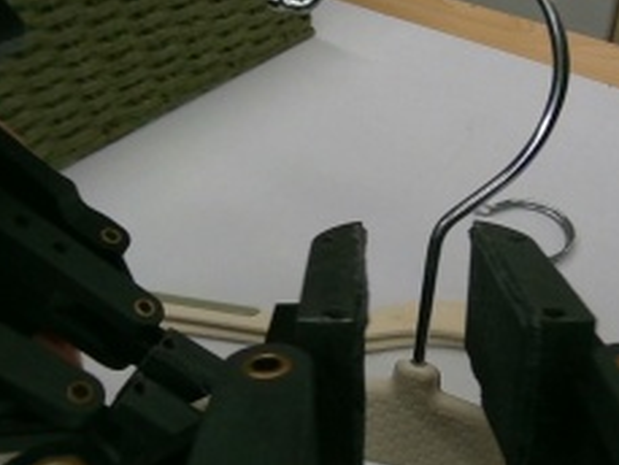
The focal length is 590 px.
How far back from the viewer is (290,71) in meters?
0.444

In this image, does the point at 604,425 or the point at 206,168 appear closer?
the point at 604,425

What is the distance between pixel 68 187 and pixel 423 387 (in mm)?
103

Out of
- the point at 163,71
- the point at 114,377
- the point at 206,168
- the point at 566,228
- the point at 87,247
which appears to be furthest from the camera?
the point at 163,71

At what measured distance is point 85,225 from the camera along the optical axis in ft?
0.499

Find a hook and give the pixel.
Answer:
[541, 125]

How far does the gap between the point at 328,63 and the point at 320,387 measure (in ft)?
1.302

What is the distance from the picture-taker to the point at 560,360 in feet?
0.234

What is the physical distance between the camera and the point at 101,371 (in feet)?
0.872

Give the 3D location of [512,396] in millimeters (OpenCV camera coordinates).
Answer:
(28, 23, 78)

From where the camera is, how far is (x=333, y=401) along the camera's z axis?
0.257 ft

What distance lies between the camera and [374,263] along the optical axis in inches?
11.53

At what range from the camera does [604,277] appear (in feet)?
0.872

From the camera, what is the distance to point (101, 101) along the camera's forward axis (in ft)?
1.256

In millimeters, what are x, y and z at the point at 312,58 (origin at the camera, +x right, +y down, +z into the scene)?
(3, -134, 453)

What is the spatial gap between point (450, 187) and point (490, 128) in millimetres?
63

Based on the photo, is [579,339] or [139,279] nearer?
[579,339]

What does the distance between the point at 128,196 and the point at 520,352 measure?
1.038 feet
